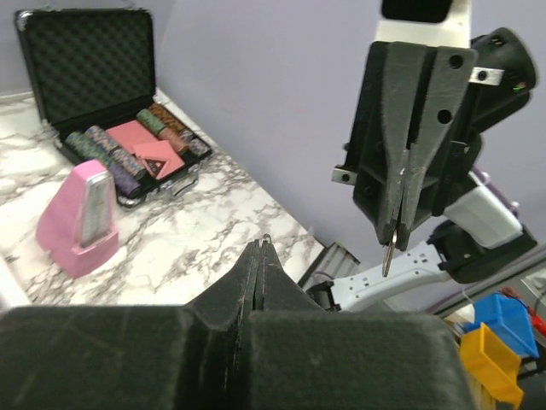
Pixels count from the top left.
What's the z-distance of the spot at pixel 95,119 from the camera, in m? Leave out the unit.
0.729

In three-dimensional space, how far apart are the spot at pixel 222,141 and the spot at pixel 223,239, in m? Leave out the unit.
0.360

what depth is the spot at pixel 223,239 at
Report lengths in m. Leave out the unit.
0.761

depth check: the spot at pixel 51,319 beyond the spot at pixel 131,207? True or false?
False

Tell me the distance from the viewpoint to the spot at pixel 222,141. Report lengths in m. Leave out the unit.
0.994

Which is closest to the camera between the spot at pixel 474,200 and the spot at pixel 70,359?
spot at pixel 70,359

